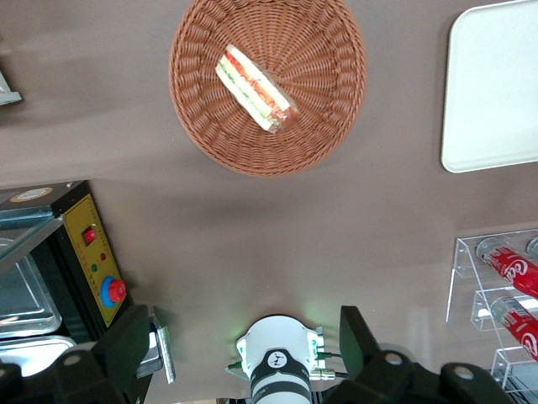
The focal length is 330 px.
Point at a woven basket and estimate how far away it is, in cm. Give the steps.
Position in the image: (305, 41)
Edges: (171, 88), (365, 88)
Size in the image = 365 - 171 = 194 px
Physical size: about 29.0 cm
Distance from the camera = focal length * physical size / size in the image = 330 * 29.0 / 194 = 49.3 cm
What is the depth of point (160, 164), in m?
0.585
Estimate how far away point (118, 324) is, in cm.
12.8
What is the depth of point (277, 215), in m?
0.633
